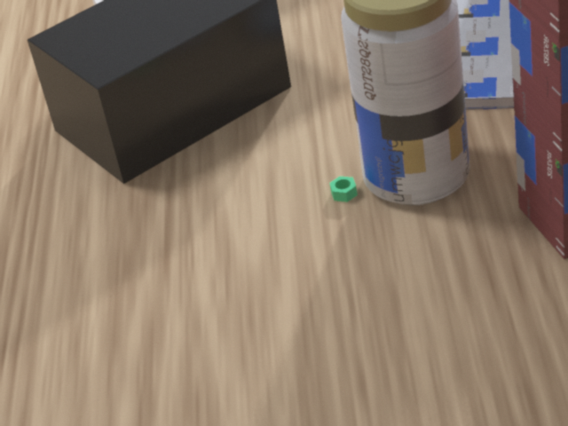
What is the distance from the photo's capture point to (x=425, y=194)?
89.7 centimetres

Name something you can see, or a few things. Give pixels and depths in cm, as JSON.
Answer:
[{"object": "nut", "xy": [343, 189], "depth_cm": 91.9}]

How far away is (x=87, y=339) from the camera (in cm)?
85.8

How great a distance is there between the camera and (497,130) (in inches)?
37.73

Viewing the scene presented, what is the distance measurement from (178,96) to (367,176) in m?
0.149

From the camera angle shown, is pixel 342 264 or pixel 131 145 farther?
pixel 131 145

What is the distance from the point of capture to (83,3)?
46.01 inches

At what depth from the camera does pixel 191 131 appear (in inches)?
38.92

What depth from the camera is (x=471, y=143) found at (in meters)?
0.951

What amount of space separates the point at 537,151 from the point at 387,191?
0.112 meters

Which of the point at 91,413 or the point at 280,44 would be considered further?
the point at 280,44

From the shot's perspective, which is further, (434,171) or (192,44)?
(192,44)

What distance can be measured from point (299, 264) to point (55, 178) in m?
0.208

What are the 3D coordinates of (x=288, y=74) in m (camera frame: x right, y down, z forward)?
(0.004, -0.101, 1.024)

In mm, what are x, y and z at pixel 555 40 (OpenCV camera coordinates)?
(145, -92, 755)

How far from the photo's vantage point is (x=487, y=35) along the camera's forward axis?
3.378ft

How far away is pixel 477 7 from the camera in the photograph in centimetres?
106.0

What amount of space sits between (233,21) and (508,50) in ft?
0.658
